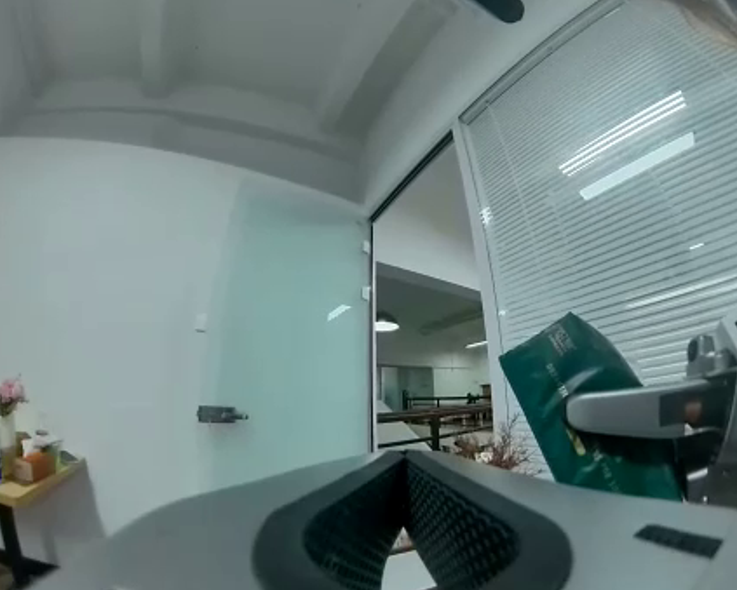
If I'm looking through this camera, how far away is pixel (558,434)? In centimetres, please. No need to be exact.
14 cm
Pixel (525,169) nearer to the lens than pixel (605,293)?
No
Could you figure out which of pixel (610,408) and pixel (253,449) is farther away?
Pixel (253,449)
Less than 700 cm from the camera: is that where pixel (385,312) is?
Yes
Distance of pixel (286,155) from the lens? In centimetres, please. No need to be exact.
203 cm
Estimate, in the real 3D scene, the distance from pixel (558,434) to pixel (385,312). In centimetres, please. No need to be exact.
370 cm
